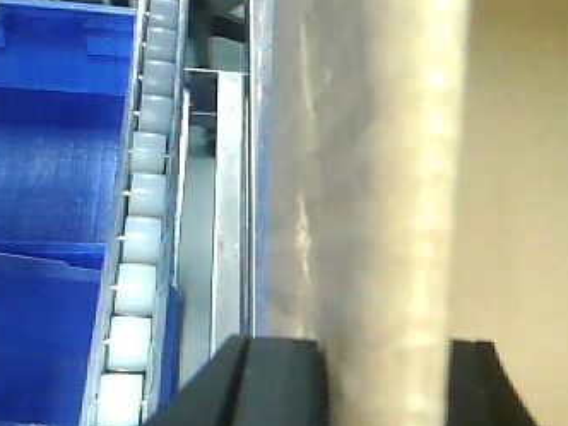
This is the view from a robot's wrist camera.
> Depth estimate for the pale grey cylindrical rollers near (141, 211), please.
57.4 cm
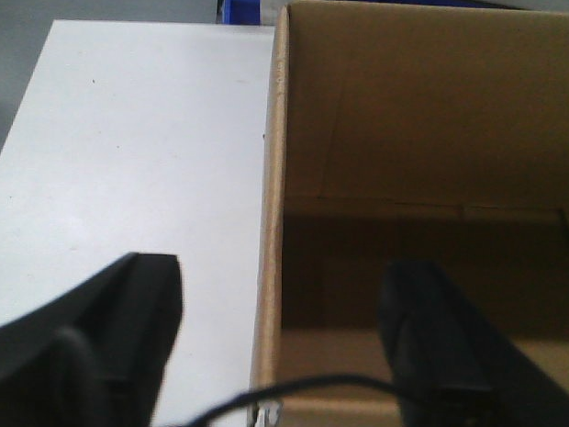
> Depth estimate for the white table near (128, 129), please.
57.3 cm
